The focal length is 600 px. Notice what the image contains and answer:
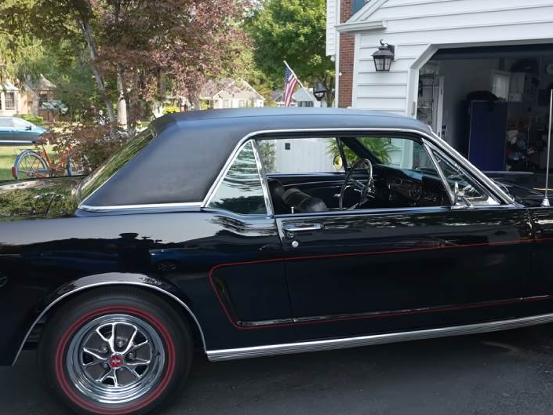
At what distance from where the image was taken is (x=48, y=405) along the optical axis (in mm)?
3402

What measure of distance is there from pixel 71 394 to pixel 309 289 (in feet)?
4.36

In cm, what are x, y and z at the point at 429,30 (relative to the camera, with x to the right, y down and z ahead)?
(200, -231, 774)

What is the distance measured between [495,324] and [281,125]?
69.6 inches

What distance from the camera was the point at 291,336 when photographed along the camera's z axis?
10.9 feet

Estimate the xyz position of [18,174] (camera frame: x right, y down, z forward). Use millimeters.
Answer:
(-4692, -604, 11058)

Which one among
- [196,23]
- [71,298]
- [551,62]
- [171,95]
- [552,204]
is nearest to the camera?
[71,298]

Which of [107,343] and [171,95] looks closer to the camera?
[107,343]

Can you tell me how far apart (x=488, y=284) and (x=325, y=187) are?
4.74 feet

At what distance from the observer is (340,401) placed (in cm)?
340

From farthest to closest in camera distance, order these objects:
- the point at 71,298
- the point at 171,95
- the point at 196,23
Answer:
the point at 171,95 > the point at 196,23 > the point at 71,298

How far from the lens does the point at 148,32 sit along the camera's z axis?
7407 mm

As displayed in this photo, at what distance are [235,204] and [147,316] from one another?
2.42ft

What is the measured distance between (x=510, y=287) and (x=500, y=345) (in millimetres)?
751

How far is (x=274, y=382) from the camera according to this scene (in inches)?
144

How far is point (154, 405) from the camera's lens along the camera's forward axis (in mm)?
3204

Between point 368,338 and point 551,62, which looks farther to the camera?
point 551,62

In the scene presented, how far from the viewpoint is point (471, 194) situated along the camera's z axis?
11.7 feet

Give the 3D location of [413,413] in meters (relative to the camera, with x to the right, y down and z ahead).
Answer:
(0.75, 1.12, 3.25)

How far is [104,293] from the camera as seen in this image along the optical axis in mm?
3051

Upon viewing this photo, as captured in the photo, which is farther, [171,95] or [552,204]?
[171,95]

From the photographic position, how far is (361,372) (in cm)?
375

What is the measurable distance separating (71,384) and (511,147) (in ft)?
37.5
